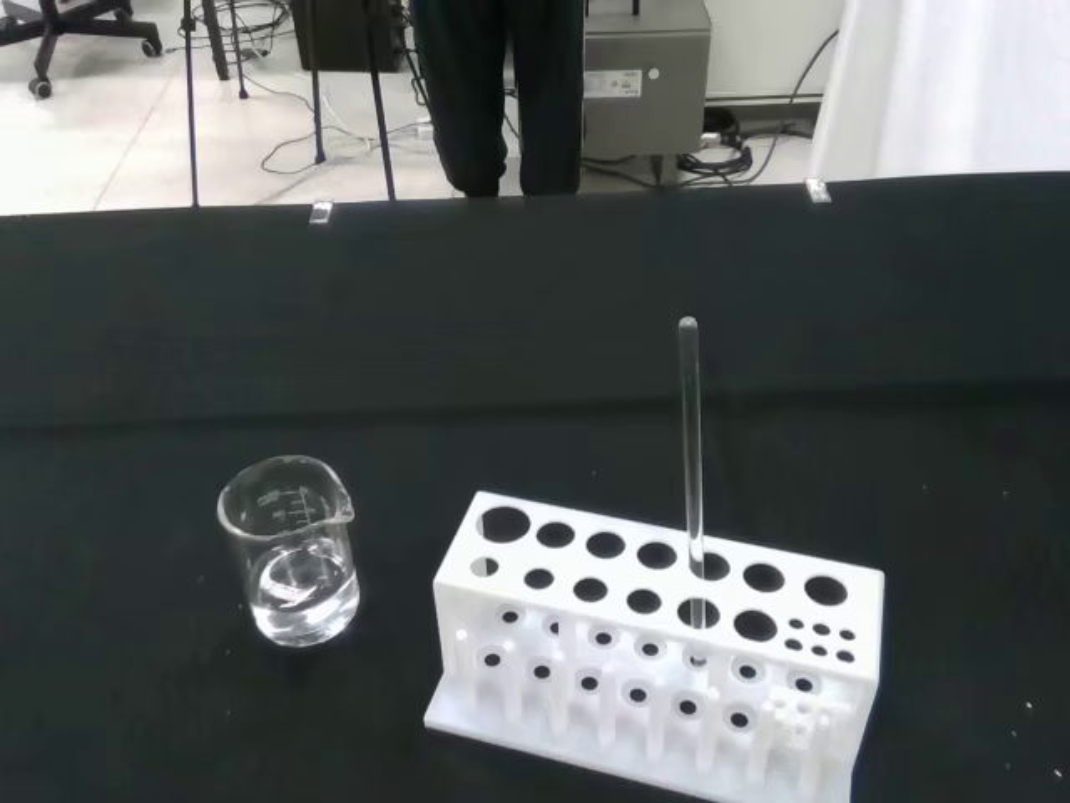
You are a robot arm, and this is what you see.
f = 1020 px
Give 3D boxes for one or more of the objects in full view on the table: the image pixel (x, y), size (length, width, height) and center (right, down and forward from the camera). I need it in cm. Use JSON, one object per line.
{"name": "glass beaker", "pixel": [285, 519], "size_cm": [7.1, 6.7, 9.6], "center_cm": [-14.2, 9.0, 61.0]}

